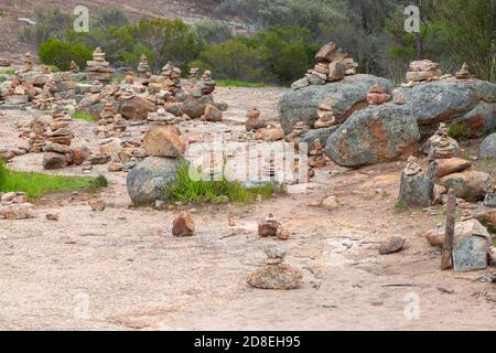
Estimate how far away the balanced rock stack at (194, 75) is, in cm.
2357.0
